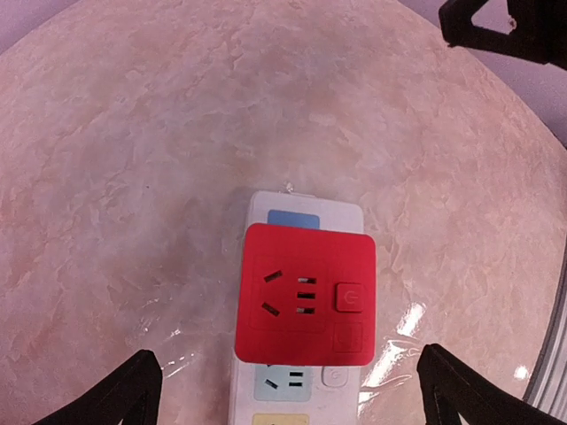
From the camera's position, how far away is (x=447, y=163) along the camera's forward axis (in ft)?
0.934

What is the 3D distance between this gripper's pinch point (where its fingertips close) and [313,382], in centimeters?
8.8

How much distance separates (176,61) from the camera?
0.885ft

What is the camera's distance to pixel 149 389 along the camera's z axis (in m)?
0.085

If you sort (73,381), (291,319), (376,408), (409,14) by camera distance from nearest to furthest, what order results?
(291,319)
(73,381)
(376,408)
(409,14)

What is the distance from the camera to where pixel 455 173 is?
0.924ft

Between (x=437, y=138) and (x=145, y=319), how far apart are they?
0.312m

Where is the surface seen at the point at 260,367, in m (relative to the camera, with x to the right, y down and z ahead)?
(-0.014, 0.088, 0.164)

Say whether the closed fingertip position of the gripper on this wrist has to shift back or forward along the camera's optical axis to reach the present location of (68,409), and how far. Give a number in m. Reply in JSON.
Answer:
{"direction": "back", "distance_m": 0.041}

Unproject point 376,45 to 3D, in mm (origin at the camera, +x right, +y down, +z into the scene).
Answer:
(113, -204, 333)

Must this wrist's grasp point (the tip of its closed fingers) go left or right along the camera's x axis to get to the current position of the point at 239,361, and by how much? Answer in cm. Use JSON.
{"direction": "left", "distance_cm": 2.7}

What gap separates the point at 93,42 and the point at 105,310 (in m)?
0.282

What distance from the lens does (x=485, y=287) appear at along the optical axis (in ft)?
0.798

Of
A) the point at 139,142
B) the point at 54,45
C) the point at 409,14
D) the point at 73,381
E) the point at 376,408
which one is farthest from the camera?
the point at 409,14

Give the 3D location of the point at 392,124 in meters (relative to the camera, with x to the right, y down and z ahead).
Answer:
(0.107, -0.087, 0.288)

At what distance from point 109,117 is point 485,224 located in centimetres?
36.6

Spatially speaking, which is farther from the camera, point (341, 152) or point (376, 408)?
point (341, 152)

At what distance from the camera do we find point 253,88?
27.1 cm

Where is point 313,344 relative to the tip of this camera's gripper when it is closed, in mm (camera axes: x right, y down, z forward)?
(10, 3, 25)

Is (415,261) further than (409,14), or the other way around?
(409,14)

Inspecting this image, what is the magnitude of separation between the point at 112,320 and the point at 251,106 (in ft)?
0.673

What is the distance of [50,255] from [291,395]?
0.644 ft

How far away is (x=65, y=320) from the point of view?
0.574ft

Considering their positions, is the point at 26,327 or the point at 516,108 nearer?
the point at 26,327

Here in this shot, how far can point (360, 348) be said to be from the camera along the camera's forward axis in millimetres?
120

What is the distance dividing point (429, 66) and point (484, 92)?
95mm

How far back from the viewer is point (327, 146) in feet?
0.860
